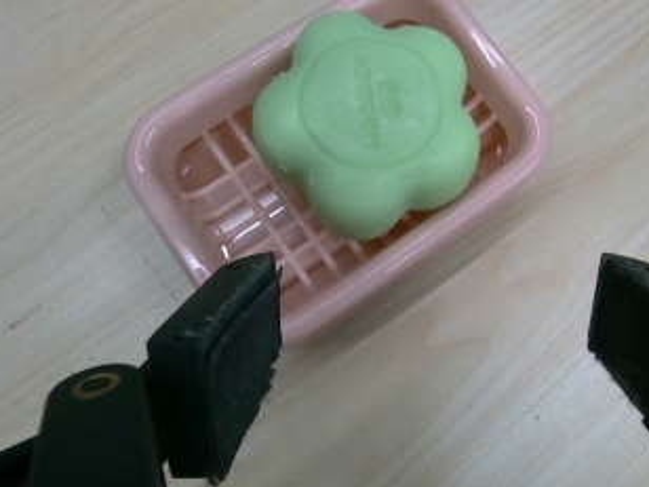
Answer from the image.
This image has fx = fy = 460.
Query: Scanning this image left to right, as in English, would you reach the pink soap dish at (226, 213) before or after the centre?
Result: Before
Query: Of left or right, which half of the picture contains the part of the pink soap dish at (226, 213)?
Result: Left
